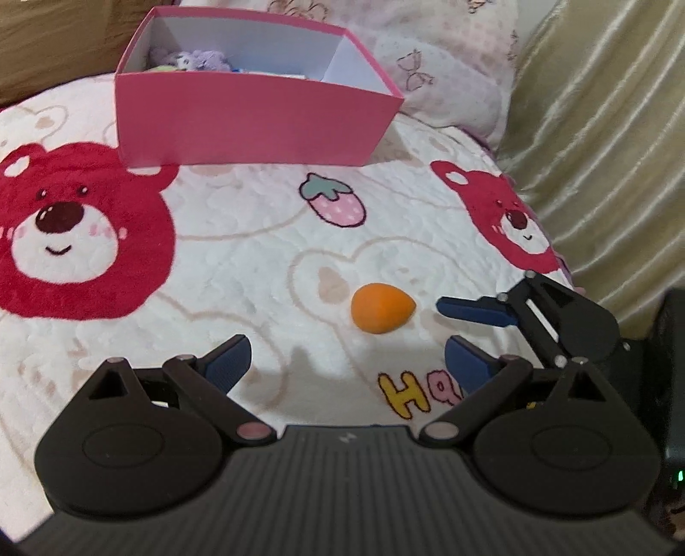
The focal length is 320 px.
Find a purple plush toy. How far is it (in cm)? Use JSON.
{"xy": [201, 60], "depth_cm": 31.9}
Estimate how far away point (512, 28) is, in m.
0.42
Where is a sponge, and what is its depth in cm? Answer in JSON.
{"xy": [382, 307], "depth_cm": 23.8}
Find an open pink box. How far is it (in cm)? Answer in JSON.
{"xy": [253, 124], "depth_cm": 27.1}
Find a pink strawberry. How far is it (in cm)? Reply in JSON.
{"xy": [336, 205], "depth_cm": 32.2}
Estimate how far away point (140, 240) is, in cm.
22.1
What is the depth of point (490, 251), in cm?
37.6
